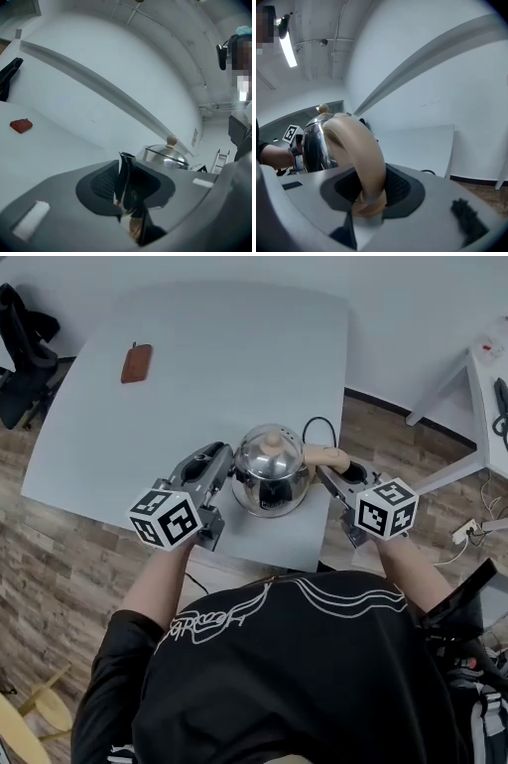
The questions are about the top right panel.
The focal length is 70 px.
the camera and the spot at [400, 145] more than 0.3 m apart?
Yes
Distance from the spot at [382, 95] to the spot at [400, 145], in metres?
0.958 m
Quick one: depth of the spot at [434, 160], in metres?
0.255 m
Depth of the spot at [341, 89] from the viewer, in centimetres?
238.0 cm
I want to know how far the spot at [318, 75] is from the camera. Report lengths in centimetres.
185.1 cm
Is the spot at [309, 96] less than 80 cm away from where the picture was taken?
No
